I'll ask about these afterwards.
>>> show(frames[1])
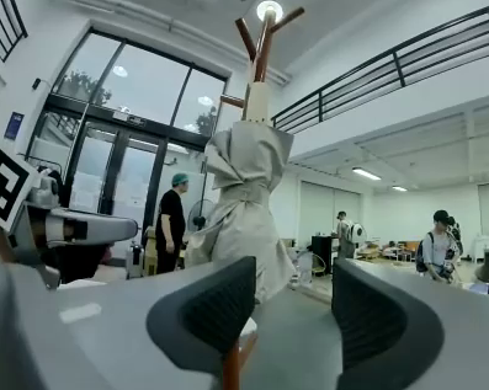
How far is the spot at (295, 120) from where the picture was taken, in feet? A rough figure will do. About 11 feet.
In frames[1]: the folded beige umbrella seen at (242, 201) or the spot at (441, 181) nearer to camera The folded beige umbrella seen at (242, 201) is closer to the camera.
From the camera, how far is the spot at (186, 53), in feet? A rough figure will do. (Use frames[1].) It's 11 feet away.
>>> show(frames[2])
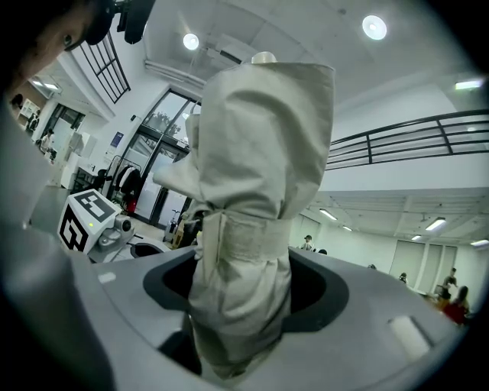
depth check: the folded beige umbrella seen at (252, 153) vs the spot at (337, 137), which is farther It's the spot at (337, 137).
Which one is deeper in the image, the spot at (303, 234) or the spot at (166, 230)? The spot at (303, 234) is deeper.
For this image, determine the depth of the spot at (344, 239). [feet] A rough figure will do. Its depth is about 12 feet.
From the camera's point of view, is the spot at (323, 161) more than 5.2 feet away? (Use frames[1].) yes
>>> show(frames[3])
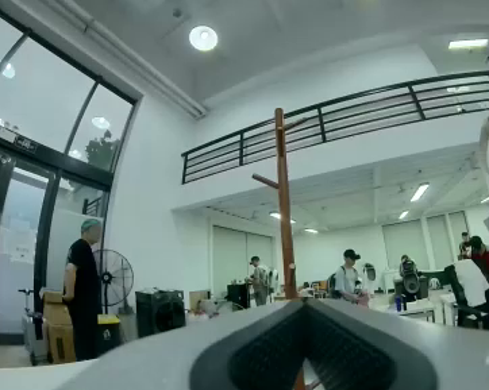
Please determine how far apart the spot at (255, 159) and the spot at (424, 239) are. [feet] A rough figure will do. Best guess: 17 feet.
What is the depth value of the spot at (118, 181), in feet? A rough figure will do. It's 11 feet away.
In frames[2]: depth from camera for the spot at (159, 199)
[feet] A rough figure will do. That's 9 feet.
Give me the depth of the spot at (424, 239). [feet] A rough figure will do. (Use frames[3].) The spot at (424, 239) sits about 14 feet away.
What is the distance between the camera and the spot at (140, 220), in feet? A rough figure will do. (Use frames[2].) Roughly 9 feet.
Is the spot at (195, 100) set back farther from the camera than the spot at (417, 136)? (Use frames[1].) yes
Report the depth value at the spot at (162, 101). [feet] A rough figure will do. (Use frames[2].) About 9 feet.
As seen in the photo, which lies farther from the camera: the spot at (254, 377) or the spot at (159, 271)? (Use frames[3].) It's the spot at (159, 271).
